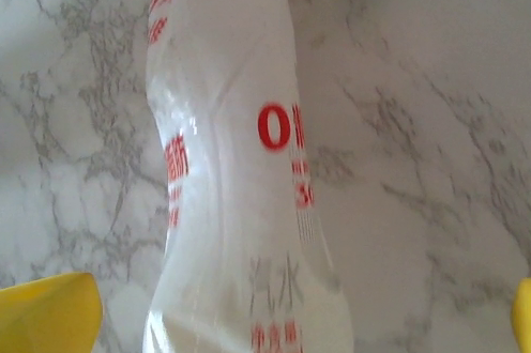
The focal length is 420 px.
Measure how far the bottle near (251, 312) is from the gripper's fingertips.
1.7 centimetres
